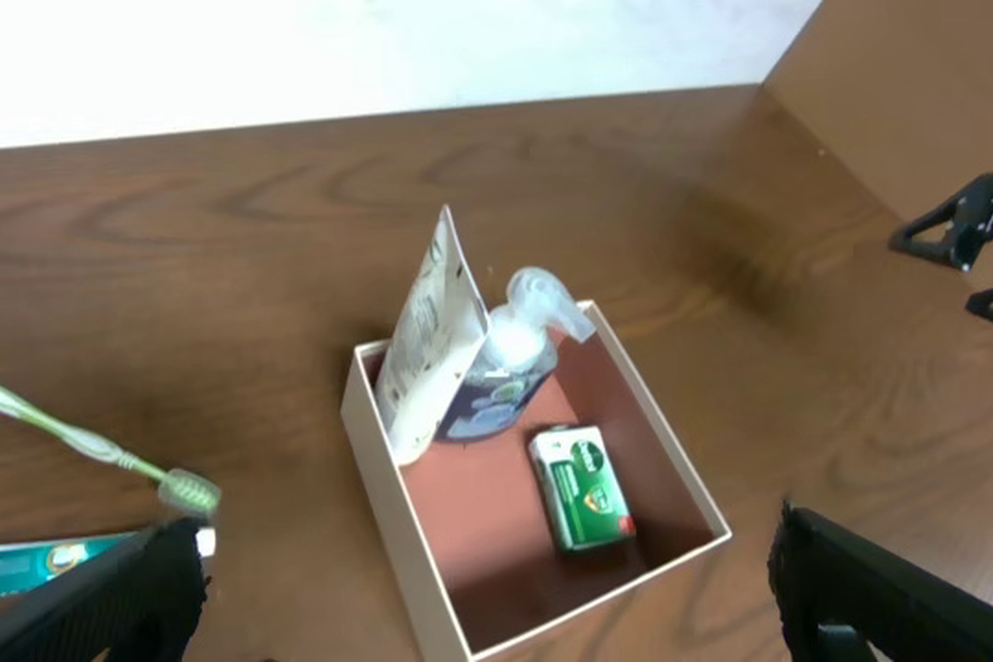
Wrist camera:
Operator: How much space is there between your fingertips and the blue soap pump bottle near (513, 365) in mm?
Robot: 280
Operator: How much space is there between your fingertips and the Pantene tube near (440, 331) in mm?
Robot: 205
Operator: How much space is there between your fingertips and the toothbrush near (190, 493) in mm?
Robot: 328
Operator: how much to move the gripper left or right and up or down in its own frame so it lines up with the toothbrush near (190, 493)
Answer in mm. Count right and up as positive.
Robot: -175, -178
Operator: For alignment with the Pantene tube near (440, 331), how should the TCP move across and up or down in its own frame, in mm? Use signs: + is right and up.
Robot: -17, -58
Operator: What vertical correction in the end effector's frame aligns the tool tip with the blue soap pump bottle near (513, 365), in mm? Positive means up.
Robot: -111
